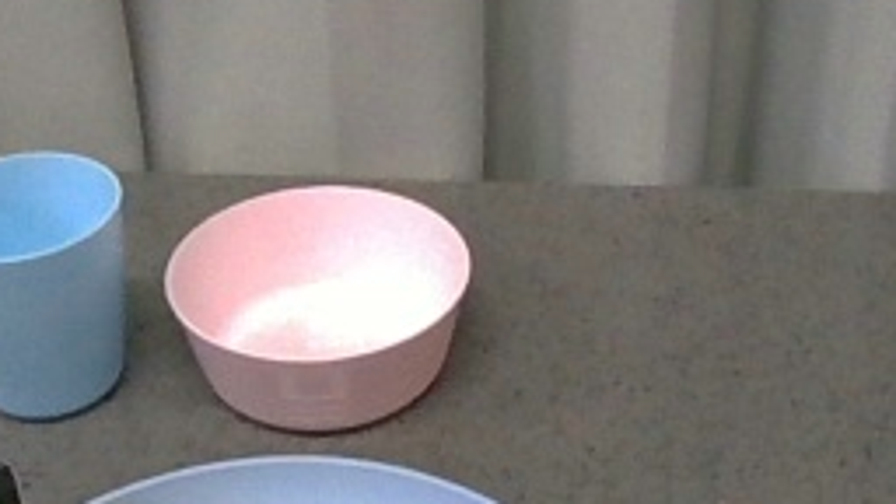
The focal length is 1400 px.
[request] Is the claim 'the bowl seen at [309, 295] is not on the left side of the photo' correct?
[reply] No
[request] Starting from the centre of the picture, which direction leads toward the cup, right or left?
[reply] Left
